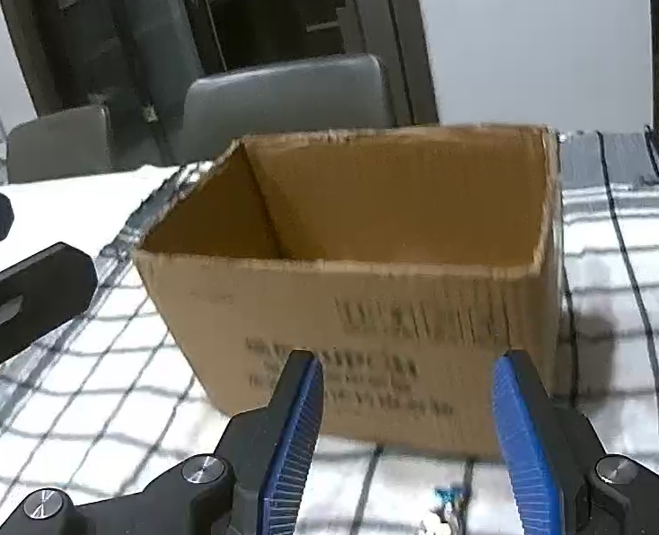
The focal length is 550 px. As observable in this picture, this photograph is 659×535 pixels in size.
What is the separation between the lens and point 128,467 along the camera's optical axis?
375mm

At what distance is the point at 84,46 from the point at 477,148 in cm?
195.4

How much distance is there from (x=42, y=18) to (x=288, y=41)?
1975mm

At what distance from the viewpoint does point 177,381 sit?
44.0 centimetres

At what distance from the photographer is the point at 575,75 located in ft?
4.114

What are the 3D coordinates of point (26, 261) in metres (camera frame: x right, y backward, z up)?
(-0.071, -0.116, 0.000)

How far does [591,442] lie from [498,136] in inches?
10.73

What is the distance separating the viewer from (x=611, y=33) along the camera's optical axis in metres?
1.149

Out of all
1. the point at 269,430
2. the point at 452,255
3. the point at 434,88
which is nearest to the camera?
the point at 269,430

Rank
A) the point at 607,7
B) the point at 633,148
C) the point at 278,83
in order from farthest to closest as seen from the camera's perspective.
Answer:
the point at 607,7 > the point at 278,83 > the point at 633,148

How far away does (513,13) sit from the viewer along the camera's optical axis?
3.968 ft

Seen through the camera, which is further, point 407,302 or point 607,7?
point 607,7

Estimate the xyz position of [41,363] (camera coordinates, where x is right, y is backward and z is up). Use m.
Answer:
(-0.296, -0.506, -0.101)

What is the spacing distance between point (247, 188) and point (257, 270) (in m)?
0.165

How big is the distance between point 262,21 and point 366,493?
3640 millimetres

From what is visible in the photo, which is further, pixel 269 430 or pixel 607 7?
pixel 607 7

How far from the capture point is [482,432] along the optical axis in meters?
0.289

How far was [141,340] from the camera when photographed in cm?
49.9

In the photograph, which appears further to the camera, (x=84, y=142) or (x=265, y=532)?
(x=84, y=142)

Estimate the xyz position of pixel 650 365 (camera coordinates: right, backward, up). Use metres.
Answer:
(0.212, -0.323, -0.071)

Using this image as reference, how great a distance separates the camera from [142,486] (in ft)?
1.170

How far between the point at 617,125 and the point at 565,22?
0.317 m

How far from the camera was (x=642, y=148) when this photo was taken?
54.6cm
